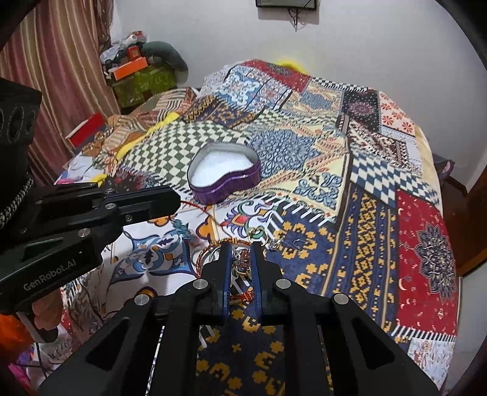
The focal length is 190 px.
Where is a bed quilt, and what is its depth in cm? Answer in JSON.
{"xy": [380, 195], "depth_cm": 20.2}
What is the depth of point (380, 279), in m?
0.132
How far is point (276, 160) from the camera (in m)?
0.280
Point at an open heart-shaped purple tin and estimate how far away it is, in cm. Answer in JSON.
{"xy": [224, 177], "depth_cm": 23.1}
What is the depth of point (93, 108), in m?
1.185
